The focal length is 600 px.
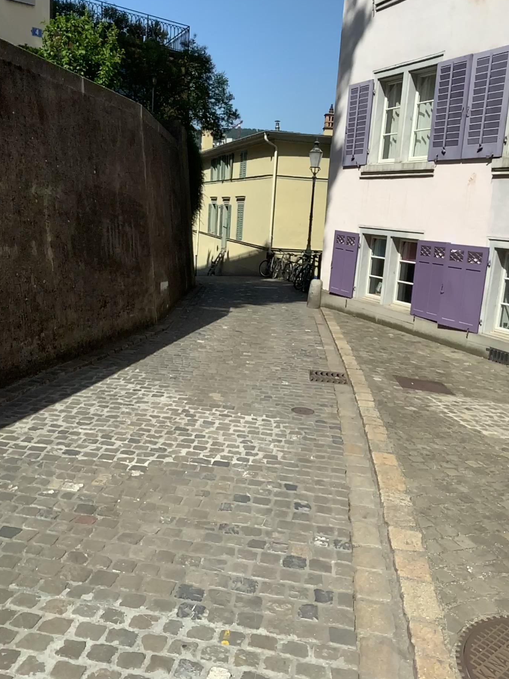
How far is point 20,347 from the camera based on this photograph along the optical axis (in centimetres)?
475

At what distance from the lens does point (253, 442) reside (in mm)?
3918

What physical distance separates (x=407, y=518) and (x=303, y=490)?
0.58 metres

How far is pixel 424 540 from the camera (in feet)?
9.15

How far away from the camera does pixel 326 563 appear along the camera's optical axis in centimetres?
255

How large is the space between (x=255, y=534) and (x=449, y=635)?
928mm

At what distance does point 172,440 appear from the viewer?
384cm

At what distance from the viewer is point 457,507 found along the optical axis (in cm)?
318

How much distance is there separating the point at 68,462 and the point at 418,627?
81.0 inches

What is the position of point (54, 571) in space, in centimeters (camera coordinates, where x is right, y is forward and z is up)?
(-77, 232, -90)

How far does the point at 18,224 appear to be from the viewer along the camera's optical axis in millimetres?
4783

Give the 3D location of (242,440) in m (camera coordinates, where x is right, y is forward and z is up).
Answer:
(-0.08, 3.95, -0.66)

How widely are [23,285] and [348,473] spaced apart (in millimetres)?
2997

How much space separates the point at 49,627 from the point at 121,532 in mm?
656

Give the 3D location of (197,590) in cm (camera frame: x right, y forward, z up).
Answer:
(-22, 228, -96)

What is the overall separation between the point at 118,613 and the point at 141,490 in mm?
988

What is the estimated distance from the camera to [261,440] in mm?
3985

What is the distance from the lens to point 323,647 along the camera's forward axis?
2.05m
